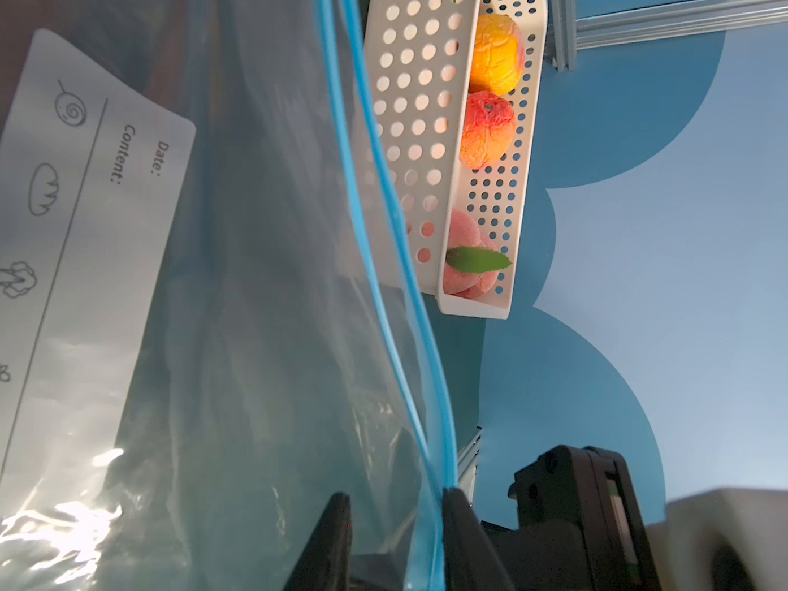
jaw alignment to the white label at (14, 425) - Left by 11.2cm; up by 0.3cm.
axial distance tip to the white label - 1.9cm.
